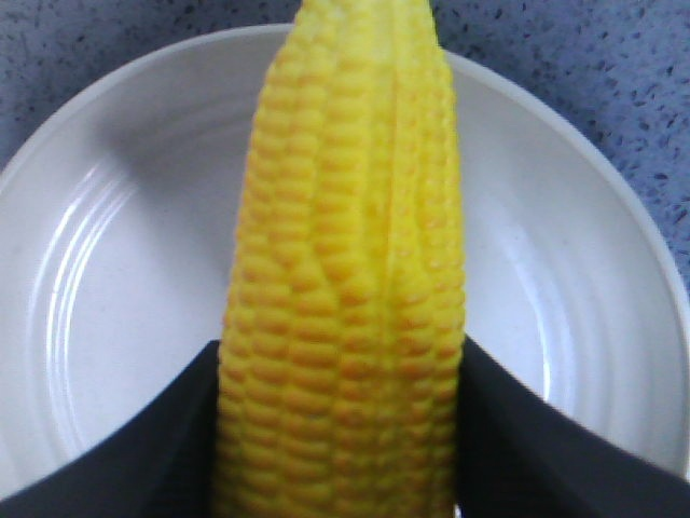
What's the depth of the point at [314, 315] in this frame?
(A) 0.367 m (B) 0.764 m (C) 0.085 m (D) 0.176 m
Answer:
C
What's the depth of the point at [39, 56] in this frame?
(A) 0.159 m (B) 0.367 m (C) 0.241 m
Answer:
A
What's the depth of the point at [231, 35] in this frame?
(A) 0.123 m (B) 0.236 m
Answer:
A
What's the depth of the point at [309, 501] in this frame?
(A) 0.045 m (B) 0.012 m (C) 0.023 m (D) 0.086 m
Answer:
D
What's the depth of the point at [98, 153] in this frame?
(A) 0.386 m (B) 0.139 m (C) 0.232 m
Answer:
B
What's the depth of the point at [59, 280] in this frame?
(A) 0.153 m (B) 0.307 m (C) 0.614 m
Answer:
A
How far is the point at [41, 307] to the point at [98, 153]?
(A) 0.050 m (B) 0.131 m (C) 0.081 m
Answer:
A
